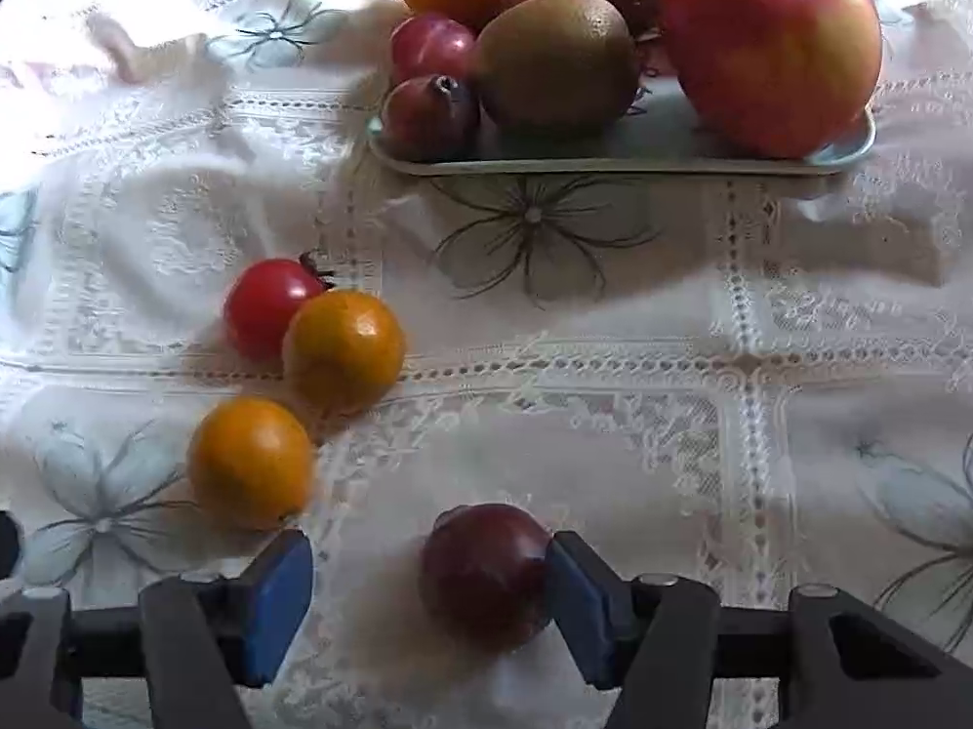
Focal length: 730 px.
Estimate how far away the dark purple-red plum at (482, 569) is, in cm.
18.1
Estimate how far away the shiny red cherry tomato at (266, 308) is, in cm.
25.8
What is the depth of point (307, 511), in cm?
21.3
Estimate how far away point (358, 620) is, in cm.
19.0
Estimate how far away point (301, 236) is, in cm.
26.4
